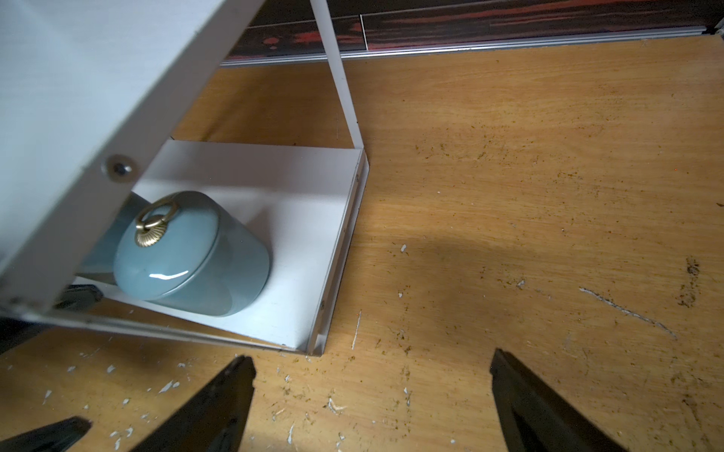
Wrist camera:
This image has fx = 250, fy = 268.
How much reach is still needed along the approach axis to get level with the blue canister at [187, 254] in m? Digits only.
0.073
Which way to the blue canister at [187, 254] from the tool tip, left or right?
left
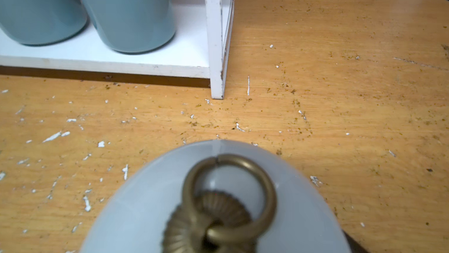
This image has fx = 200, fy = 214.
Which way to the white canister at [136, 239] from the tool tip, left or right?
left
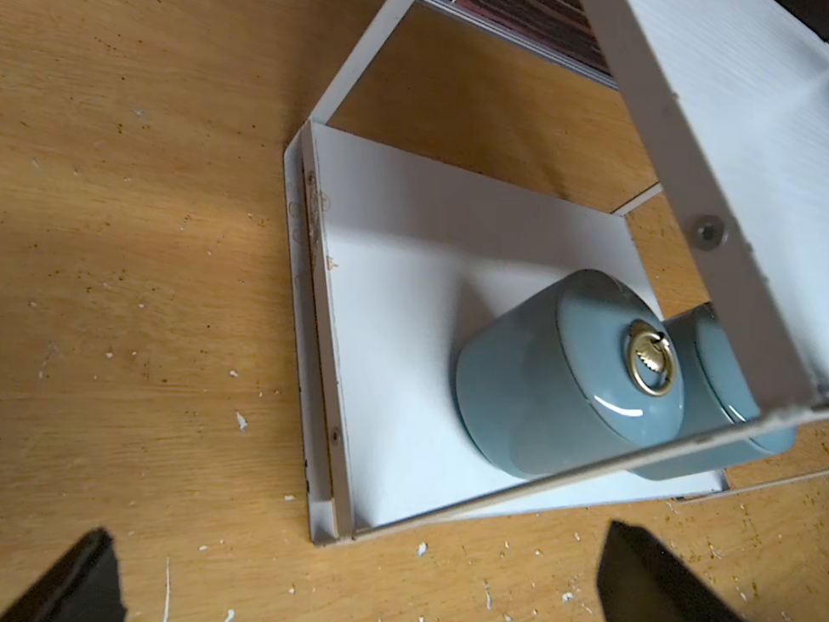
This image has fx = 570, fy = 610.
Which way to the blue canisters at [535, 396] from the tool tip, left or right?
right
